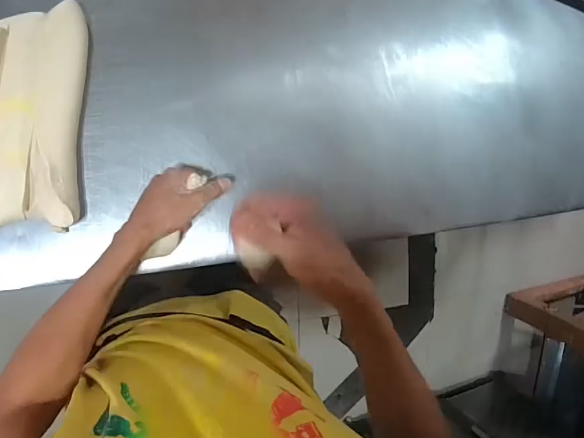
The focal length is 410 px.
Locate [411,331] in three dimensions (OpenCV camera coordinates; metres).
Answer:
(0.527, 0.451, 1.664)

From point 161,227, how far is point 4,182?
24.7cm

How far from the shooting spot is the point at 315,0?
637mm

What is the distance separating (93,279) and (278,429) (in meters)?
0.256

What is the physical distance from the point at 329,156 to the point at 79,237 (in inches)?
15.32

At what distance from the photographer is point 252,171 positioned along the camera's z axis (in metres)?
0.595

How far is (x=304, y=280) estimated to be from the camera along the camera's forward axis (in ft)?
1.138

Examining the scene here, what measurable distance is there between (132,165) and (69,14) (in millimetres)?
249

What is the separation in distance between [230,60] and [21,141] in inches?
12.91

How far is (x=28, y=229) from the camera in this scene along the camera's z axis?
492 millimetres

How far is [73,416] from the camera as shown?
25.4 cm

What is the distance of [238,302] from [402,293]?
4.088ft

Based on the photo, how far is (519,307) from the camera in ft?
5.382

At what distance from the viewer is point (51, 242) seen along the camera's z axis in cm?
50.5

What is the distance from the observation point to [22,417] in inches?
10.12

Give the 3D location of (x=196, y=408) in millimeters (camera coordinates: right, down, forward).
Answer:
(-62, 133, 263)

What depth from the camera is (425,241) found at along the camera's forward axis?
1.683m

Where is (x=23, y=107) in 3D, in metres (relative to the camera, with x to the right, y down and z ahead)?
(-0.355, -0.164, 0.464)
